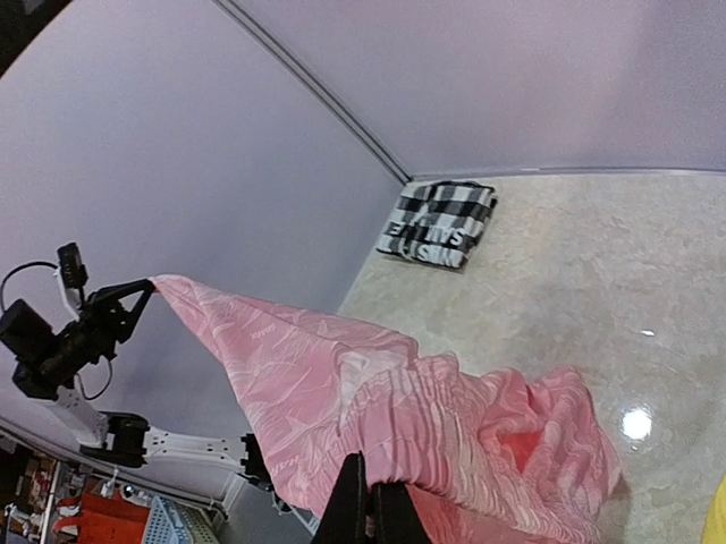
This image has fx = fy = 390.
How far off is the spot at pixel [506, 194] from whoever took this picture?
77.1 cm
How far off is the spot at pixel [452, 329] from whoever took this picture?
68.8 cm
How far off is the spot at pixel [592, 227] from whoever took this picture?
58.8 cm
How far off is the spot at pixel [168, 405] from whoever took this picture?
75.3 cm
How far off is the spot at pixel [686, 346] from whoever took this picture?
38.9 cm
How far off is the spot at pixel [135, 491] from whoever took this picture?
80.3 cm
